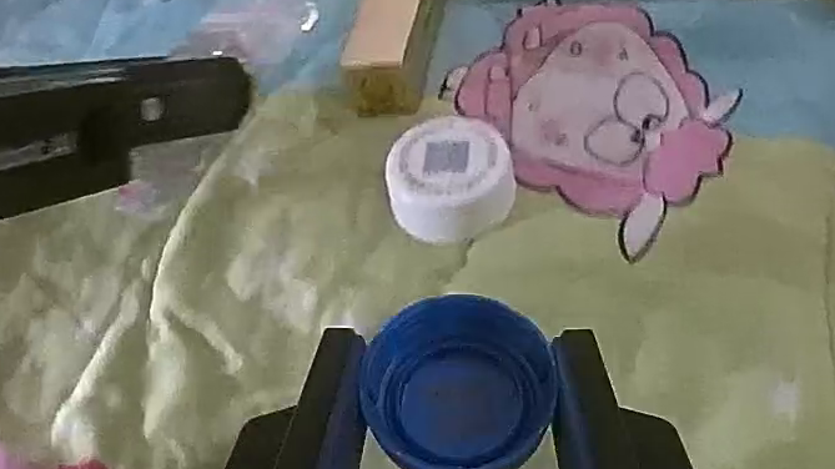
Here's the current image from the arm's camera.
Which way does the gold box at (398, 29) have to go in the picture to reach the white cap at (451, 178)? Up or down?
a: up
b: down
b
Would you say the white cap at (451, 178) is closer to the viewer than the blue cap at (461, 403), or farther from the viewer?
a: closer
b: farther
b
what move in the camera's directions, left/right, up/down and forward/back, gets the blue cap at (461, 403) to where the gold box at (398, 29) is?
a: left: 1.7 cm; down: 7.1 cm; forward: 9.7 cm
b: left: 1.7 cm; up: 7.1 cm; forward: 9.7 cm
b
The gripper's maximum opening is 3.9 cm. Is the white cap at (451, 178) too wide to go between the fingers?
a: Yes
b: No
b
